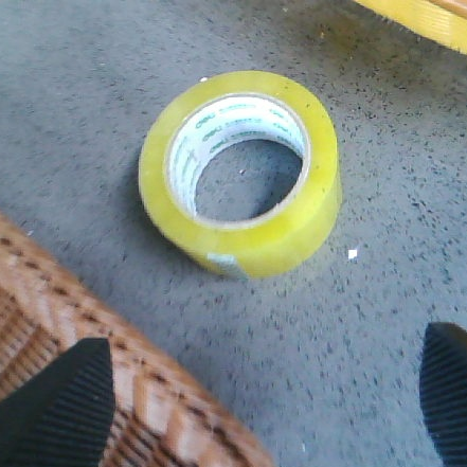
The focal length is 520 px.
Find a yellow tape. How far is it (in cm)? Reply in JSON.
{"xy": [233, 108], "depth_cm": 30.5}
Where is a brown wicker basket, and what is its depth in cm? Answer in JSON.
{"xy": [15, 309], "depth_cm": 31.3}
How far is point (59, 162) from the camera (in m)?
0.360
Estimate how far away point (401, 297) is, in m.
0.285
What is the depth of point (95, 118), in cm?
37.0
